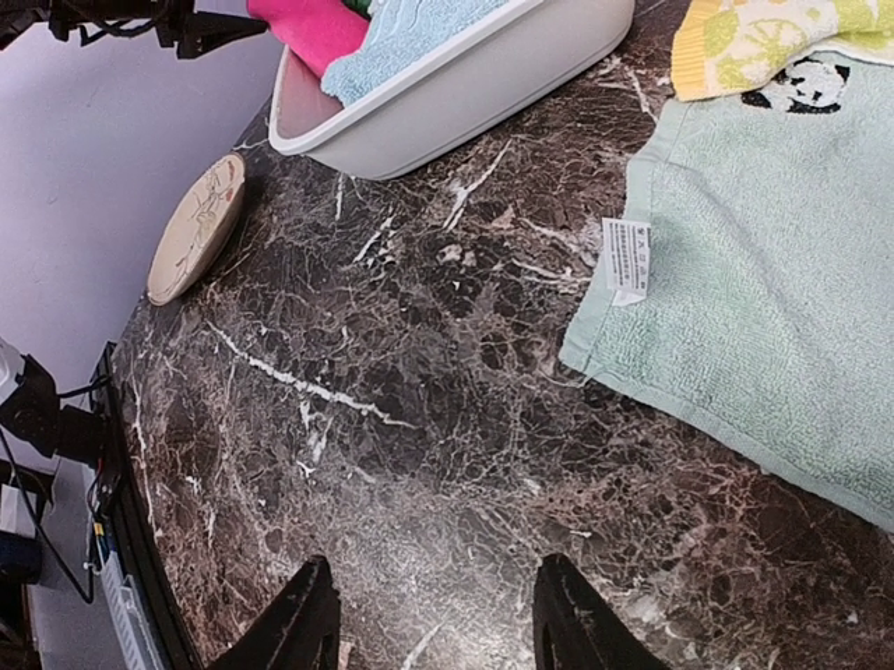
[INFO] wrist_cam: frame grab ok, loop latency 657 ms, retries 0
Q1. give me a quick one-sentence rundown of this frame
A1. A gripper's dark fingers point at a brown marbled tabletop with a pale green towel on the right, a patterned yellow cloth above it, a white bin of cloths at the top and a shallow bowl on the left.

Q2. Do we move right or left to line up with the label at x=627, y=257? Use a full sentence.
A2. From the hand's current position, the label at x=627, y=257 is to the right.

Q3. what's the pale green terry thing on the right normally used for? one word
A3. Drying

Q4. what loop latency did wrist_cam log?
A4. 657 ms

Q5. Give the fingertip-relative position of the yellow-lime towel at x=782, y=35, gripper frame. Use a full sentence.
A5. I can touch the yellow-lime towel at x=782, y=35 with my fingertips by moving 16.6 centimetres to the right, 15.0 centimetres up and 14.0 centimetres forward.

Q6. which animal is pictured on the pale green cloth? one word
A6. Panda

